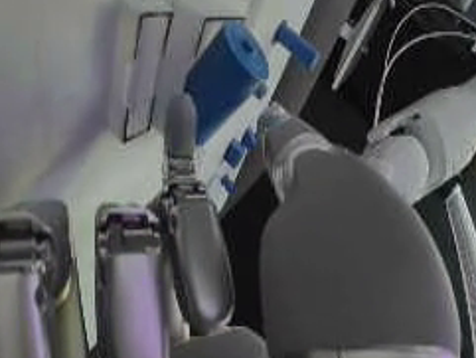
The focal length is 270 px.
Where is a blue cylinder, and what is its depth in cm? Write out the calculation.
Location: (236, 64)
Endpoints: (198, 62), (242, 104)
Size in pixels = sqrt((242 - 198)**2 + (104 - 62)**2) = 61 px
Real size ~ 2.8 cm
Distance = focal length * real size / size in pixels = 270 * 2.8 / 61 = 12.4 cm
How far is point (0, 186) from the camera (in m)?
0.085
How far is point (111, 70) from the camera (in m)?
0.109
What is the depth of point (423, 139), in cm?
32.6
